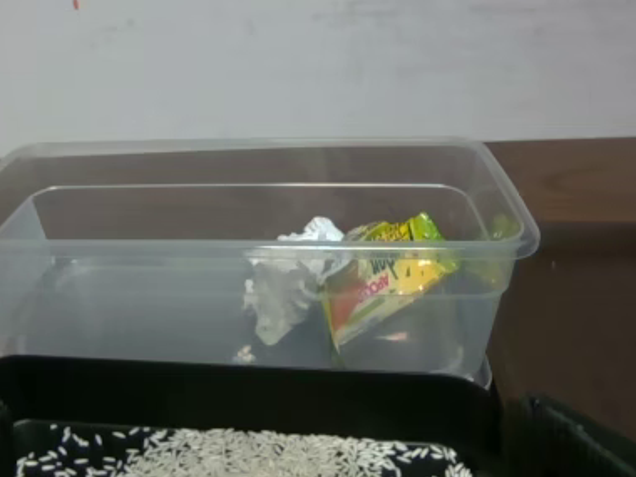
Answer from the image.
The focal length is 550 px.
<question>What forward distance along the tool axis separates the fingertips from the tub near 134,263? No need to be exact. Use a full sentence.</question>
<answer>Along the tool axis, the tub near 134,263 sits beyond the tool tip by 169 mm.</answer>
